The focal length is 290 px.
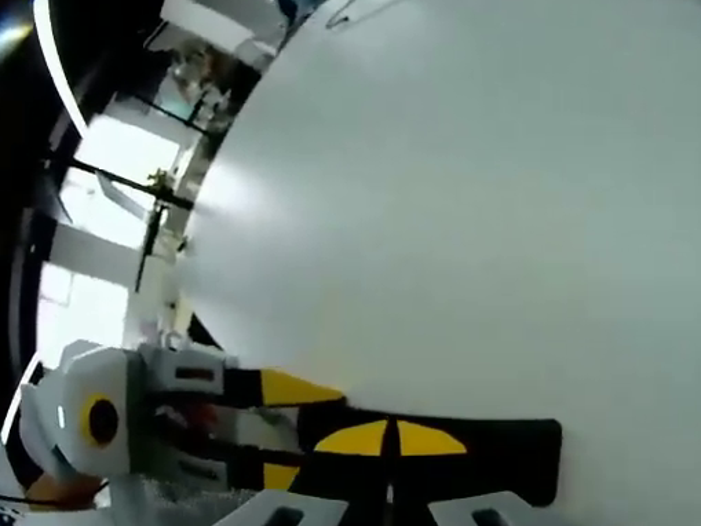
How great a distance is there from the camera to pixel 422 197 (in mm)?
177

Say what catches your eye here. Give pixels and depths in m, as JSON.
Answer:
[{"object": "remote", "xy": [510, 457], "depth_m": 0.086}]

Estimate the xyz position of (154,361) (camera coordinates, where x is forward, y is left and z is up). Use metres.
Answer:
(0.119, 0.102, -0.047)

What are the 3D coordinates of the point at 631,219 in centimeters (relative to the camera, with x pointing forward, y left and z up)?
(8.4, -12.4, 2.3)

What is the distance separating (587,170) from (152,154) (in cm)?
371.0

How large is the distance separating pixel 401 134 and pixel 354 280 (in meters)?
0.119

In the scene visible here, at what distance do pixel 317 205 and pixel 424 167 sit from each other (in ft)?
0.365

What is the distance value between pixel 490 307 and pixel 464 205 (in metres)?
0.060

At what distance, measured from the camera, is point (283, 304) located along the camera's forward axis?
0.253 m

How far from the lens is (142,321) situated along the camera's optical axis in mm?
2568

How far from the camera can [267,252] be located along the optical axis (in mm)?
305

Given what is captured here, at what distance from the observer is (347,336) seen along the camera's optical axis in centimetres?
18.7

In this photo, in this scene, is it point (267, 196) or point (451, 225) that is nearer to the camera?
point (451, 225)

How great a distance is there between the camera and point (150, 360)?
4.68 inches

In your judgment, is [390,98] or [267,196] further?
[267,196]

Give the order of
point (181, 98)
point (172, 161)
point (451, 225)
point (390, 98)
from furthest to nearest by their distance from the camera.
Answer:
point (172, 161)
point (181, 98)
point (390, 98)
point (451, 225)

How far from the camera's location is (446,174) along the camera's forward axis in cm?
16.8

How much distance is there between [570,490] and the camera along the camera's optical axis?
0.220 ft
